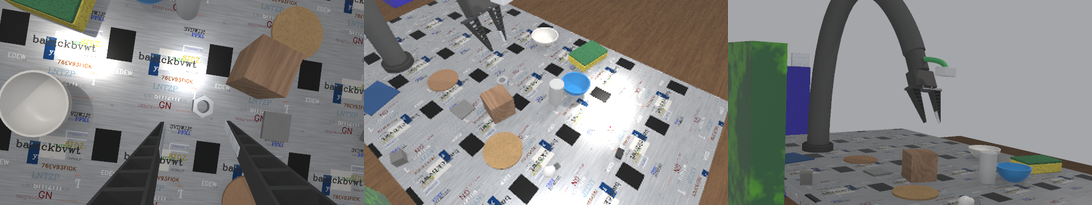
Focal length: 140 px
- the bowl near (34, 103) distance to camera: 215 mm.
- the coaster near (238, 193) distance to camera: 234 mm.
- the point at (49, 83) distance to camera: 212 mm.
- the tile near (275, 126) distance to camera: 238 mm.
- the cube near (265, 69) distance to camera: 178 mm.
